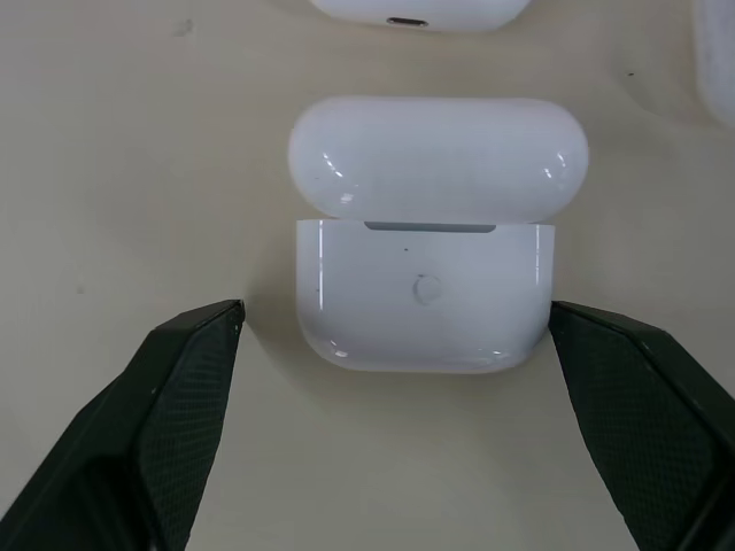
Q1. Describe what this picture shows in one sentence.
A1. Two black gripper fingers are positioned on either side of a glossy white earbud-style case on a pale surface, with parts of other white objects at the top and right edges.

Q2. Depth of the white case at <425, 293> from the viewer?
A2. 8.5 centimetres.

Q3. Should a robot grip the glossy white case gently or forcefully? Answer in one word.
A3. Gently

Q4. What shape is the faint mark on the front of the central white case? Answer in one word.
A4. Circle

